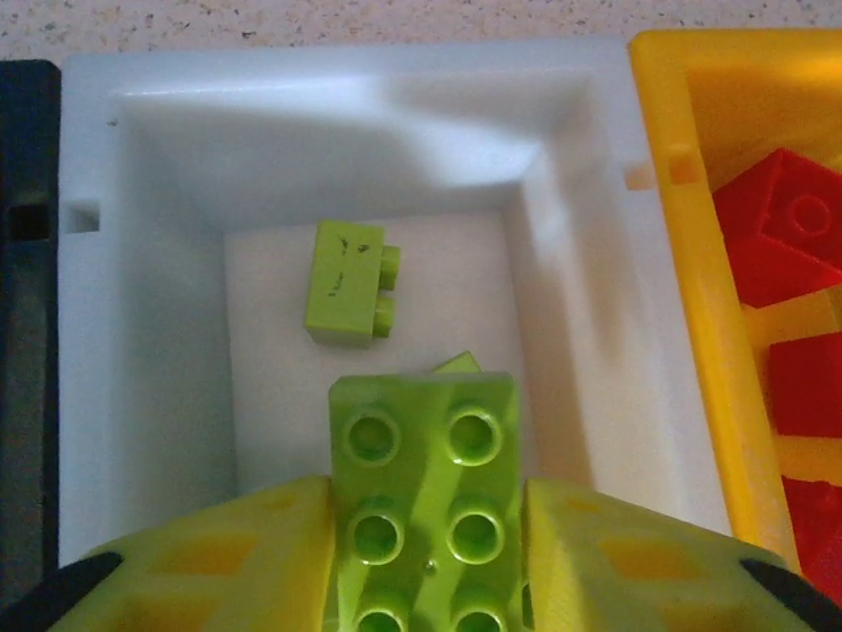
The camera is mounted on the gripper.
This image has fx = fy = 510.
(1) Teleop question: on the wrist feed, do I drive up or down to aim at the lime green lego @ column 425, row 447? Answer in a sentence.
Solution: Go up.
